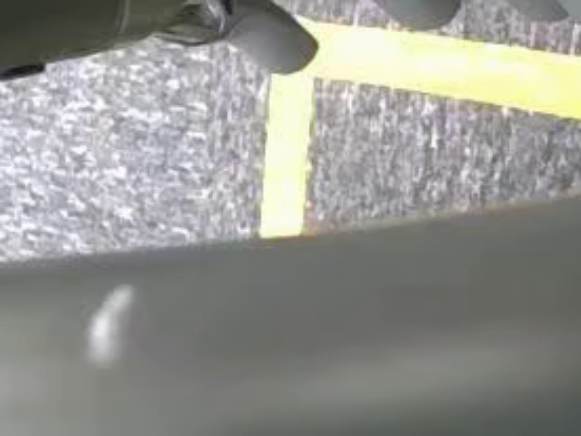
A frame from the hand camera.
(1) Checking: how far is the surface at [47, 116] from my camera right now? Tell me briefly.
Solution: Its depth is about 87.0 cm.
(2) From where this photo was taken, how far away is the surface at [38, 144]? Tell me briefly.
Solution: The surface at [38, 144] sits about 88.1 cm away.
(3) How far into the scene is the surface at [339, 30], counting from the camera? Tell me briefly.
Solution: Estimated at 68.2 cm.
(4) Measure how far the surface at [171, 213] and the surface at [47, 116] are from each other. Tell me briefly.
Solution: The distance is about 16.1 cm.
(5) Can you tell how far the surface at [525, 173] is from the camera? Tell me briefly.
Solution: It's 62.0 cm away.
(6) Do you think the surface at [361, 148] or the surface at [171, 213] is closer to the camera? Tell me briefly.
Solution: The surface at [361, 148] is in front.
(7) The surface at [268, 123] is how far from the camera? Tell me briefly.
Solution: Maybe 73.8 cm.
